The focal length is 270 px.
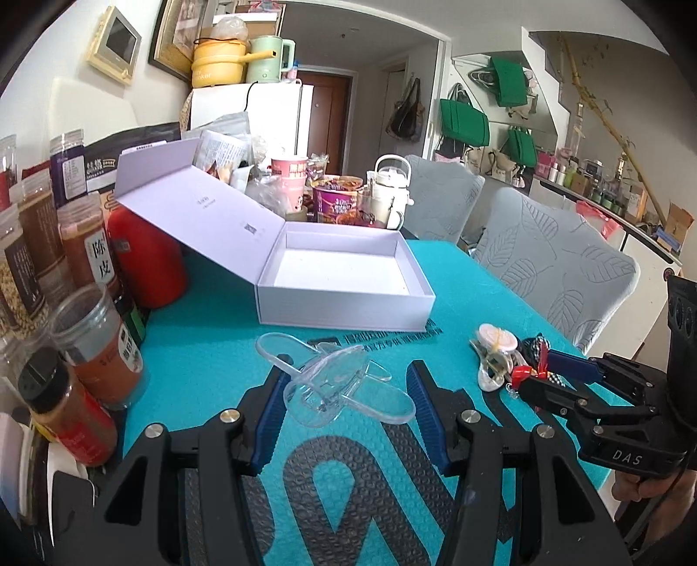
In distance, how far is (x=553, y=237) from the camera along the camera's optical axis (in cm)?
50.4

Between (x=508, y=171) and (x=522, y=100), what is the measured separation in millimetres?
743

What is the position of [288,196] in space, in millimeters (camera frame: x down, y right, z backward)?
(-221, -131, -561)

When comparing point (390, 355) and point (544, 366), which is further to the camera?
point (390, 355)

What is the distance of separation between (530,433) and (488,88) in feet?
8.57

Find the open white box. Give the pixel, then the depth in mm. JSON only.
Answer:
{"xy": [344, 307], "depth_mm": 326}

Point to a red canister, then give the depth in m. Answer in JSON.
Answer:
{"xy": [146, 261], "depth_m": 0.286}

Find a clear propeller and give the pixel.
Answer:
(340, 385)

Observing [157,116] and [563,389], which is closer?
[563,389]

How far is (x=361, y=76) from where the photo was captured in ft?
9.43

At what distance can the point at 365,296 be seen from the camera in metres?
0.32

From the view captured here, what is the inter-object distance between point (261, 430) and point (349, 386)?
1.64 inches

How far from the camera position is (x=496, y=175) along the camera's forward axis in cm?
206.3

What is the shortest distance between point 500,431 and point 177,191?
434mm

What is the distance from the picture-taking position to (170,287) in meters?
0.33

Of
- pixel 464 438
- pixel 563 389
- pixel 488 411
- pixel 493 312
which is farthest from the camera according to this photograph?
pixel 493 312

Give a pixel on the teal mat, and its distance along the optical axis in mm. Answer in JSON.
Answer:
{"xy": [209, 357], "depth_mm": 273}

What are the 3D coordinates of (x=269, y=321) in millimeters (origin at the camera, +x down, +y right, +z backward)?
(35, -99, -332)

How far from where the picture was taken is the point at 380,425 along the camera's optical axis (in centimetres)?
23.2

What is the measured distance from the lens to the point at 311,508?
6.23 inches

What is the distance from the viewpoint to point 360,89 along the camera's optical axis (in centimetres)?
297.5
